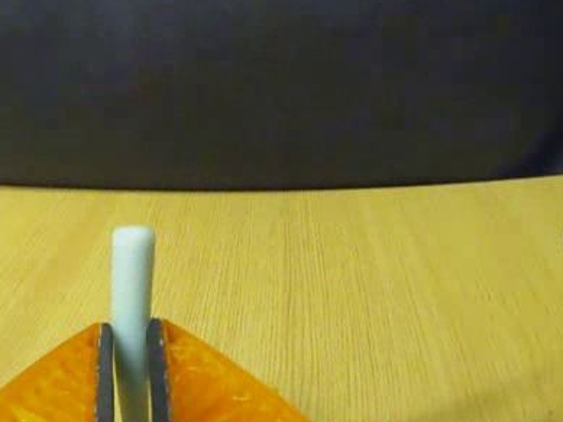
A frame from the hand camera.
3D dist the spot at (261, 239) to the toothbrush at (132, 350): 29.6 centimetres.
the spot at (91, 406) or the toothbrush at (132, 350) farther away: The toothbrush at (132, 350).
distance from camera to the spot at (427, 204): 48.4 centimetres.
the spot at (174, 256) depth: 40.1 centimetres.
Euclidean the spot at (439, 349)–the spot at (91, 406): 27.9 centimetres.
estimated 3D distance, the spot at (174, 256) to the spot at (387, 419): 24.1 centimetres.
extra camera distance the spot at (261, 239) compared to the spot at (439, 349): 11.5 centimetres.
range to the spot at (387, 419): 26.4 centimetres.
